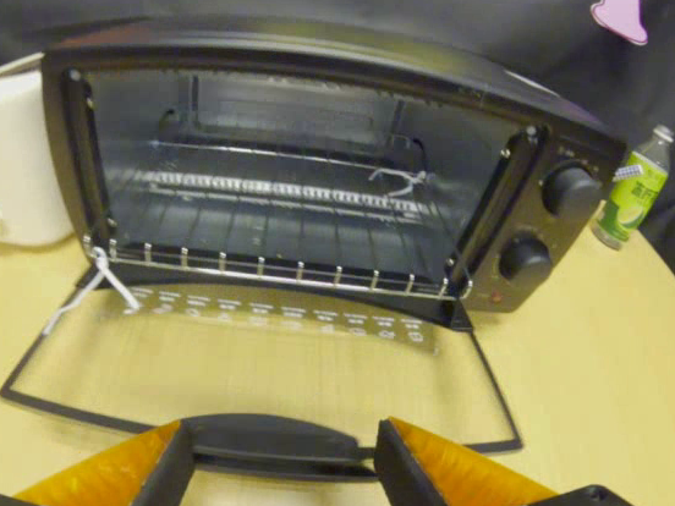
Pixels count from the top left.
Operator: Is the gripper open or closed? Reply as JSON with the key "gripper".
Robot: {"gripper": "open"}
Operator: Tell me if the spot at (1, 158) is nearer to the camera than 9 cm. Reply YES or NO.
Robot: NO
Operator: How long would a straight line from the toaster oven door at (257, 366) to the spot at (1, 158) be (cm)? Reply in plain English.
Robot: 24.3 cm or so.
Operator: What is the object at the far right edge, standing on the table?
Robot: A green-labelled bottle
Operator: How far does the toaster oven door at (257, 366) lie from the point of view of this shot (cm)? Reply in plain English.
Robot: Depth: 23.2 cm.
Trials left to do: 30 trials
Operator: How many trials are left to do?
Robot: There are 30 trials left to do.
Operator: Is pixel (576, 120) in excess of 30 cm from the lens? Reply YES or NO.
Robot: NO
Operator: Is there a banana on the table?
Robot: No, there isn't.
